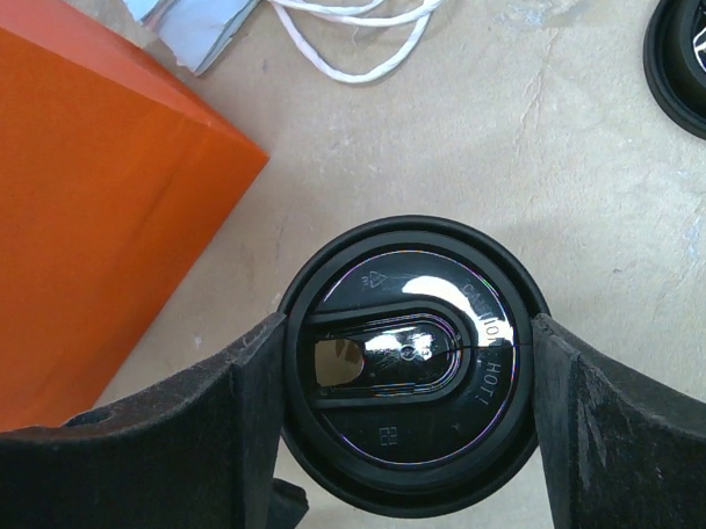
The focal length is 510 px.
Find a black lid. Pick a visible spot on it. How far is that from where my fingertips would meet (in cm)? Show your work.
Where the fingertips would meet: at (410, 325), depth ≈ 15.0 cm
Black lid: at (411, 303), depth ≈ 14.5 cm
Forward = object depth - fingertip depth = 14.5 - 15.0 = -0.5 cm
Right of the fingertips ≈ 0.0 cm
Down from the fingertips ≈ -0.7 cm
Straight-line distance = √(forward² + right² + down²) = √((-0.5)² + 0.0² + (-0.7)²) = 0.9 cm
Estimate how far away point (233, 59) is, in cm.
27.9
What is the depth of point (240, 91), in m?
0.278
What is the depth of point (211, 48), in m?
0.276
